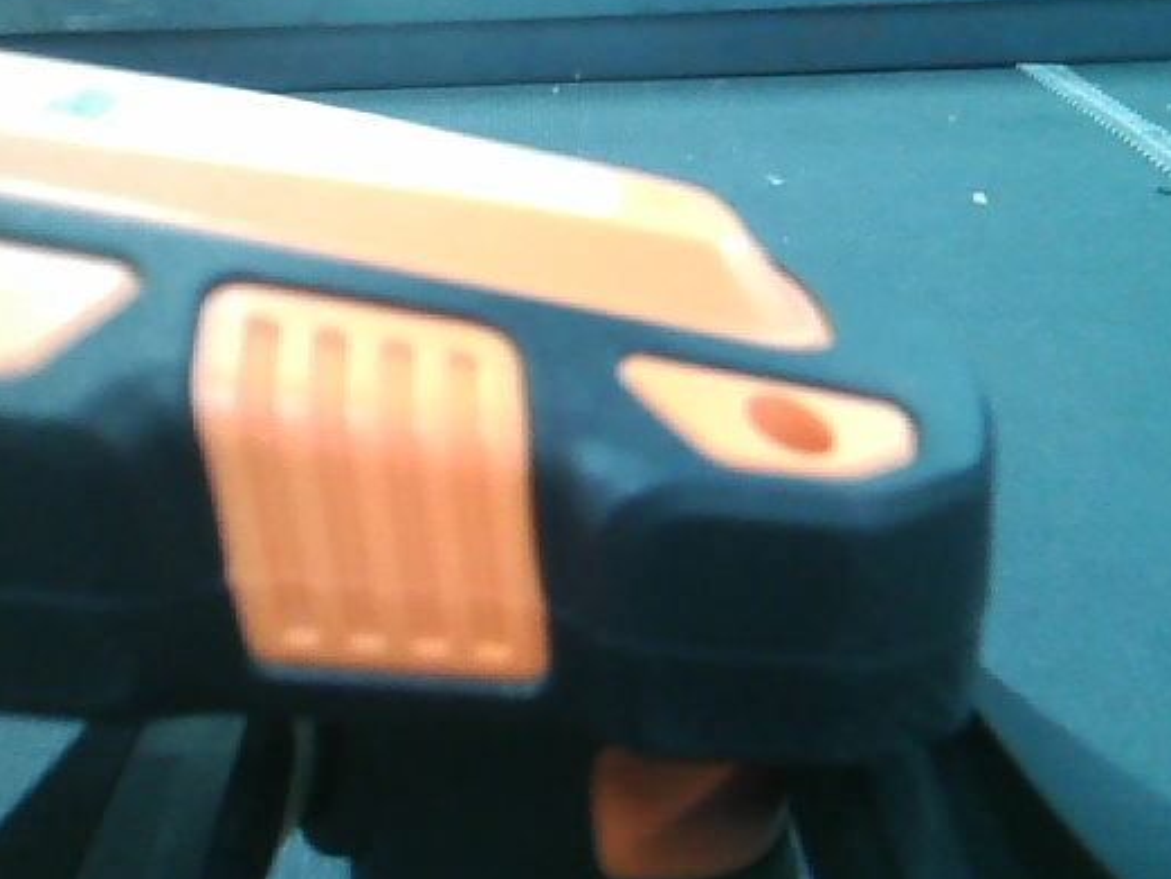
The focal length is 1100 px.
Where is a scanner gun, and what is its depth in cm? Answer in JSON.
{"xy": [403, 459], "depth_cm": 6.0}
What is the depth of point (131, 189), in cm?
6.8
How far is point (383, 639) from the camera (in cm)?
6.4
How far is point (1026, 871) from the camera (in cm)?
7.5
